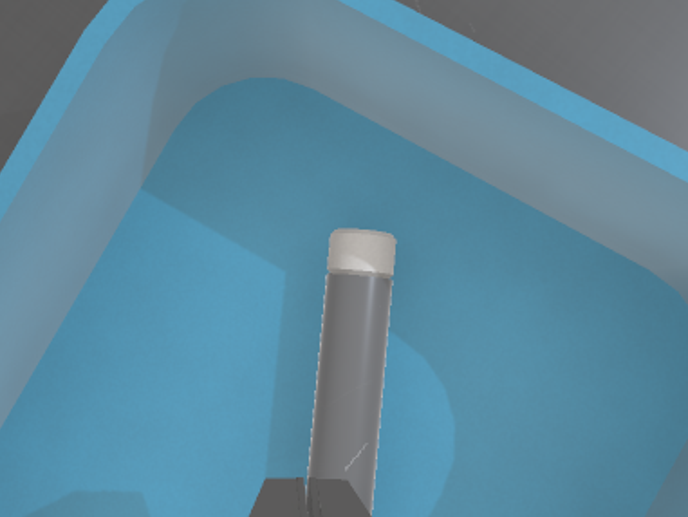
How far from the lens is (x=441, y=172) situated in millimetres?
178

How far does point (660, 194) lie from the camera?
13.1cm

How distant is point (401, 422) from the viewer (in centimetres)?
17.4

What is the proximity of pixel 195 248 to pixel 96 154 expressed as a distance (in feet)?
0.132

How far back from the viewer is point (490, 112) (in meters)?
0.135

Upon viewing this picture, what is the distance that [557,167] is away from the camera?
0.472 feet

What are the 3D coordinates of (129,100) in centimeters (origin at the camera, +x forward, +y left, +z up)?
(14.2, 4.0, 2.9)

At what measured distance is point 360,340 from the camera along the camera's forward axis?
16.1 cm

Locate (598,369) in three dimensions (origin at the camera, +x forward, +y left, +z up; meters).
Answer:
(0.176, -0.054, -0.024)

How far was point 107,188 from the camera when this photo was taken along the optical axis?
15.6cm

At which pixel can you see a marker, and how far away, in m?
[351,371], 0.161 m

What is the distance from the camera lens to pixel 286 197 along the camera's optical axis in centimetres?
17.7

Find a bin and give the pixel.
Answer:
[183, 346]
